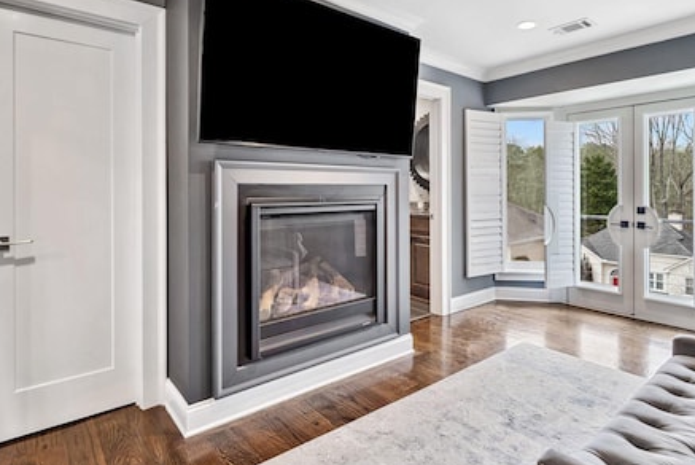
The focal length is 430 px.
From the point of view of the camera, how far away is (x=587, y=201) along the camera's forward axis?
4257mm

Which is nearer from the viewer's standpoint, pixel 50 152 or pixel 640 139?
pixel 50 152

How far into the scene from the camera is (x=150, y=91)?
2.43 meters

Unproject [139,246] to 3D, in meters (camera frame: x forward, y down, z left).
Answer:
(2.54, 0.06, 1.14)

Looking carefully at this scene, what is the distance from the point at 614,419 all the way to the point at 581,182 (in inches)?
138

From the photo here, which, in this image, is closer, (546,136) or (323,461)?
(323,461)

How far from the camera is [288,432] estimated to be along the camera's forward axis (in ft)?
7.59

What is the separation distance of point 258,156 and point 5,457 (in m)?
1.77

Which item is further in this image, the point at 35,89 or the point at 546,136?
the point at 546,136

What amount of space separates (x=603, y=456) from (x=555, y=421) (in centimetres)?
121

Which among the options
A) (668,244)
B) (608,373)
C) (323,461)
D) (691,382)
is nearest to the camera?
(691,382)

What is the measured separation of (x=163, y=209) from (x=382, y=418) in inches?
65.0

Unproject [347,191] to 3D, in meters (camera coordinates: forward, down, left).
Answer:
(2.83, -0.28, -0.02)

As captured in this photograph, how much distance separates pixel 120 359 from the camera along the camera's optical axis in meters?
2.59

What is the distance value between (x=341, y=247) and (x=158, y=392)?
4.30 ft

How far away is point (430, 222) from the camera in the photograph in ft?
14.0

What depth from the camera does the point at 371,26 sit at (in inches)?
102

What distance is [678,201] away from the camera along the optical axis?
3598mm

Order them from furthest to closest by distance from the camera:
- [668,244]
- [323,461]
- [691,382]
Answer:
[668,244] > [323,461] > [691,382]

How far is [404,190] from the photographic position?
3.15 metres

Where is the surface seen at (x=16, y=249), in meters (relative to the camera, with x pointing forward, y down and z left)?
(2.29, 0.06, 1.58)

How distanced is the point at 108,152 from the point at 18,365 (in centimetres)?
112

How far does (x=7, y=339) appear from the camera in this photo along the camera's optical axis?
7.55 ft
